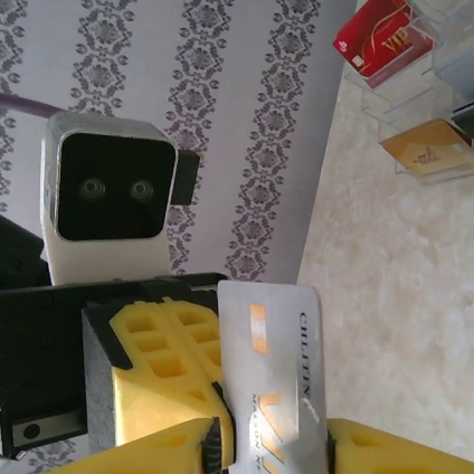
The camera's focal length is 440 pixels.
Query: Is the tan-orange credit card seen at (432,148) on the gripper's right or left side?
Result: right
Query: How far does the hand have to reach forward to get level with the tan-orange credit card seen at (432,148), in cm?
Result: approx. 29.7 centimetres
